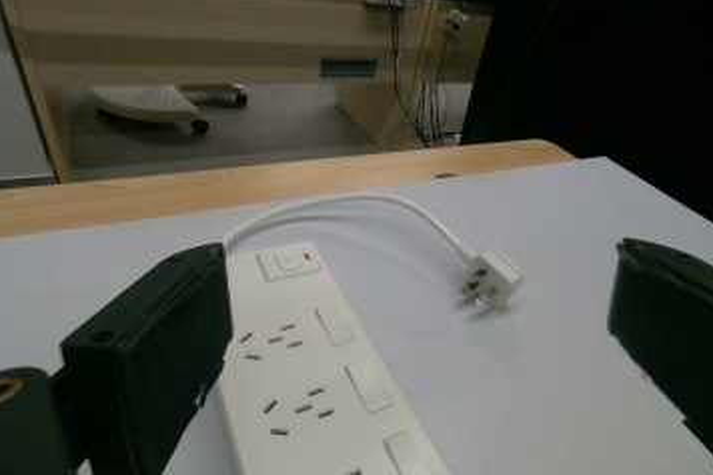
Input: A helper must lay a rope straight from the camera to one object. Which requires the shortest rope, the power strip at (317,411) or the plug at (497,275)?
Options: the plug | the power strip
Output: the power strip
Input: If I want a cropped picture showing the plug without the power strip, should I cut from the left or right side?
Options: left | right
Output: left
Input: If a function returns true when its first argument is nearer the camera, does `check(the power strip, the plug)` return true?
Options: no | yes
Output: yes
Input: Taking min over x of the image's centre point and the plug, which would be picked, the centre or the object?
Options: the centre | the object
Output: the centre
